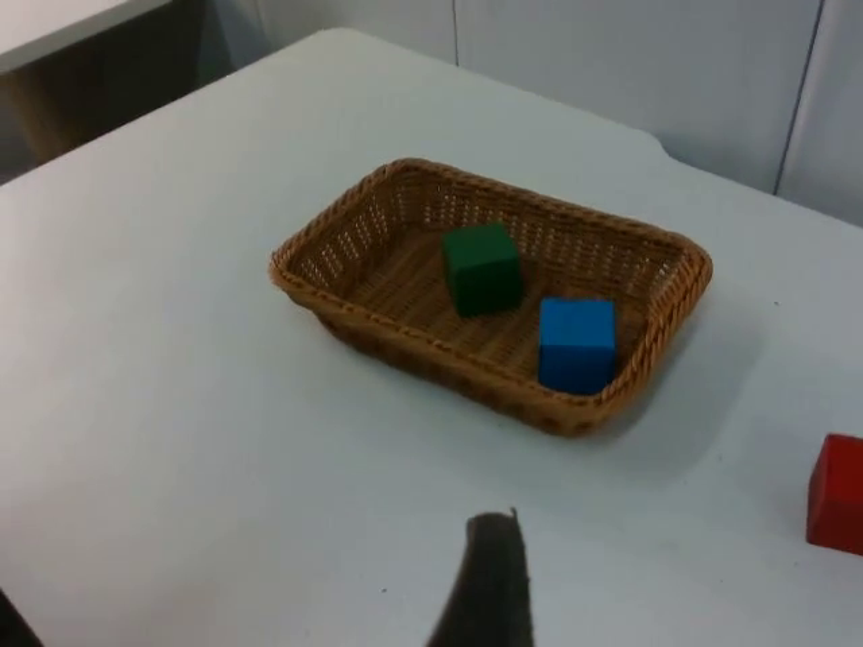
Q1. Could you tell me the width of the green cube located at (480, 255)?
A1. approximately 5.5 cm

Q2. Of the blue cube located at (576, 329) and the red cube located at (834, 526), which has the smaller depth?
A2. the red cube

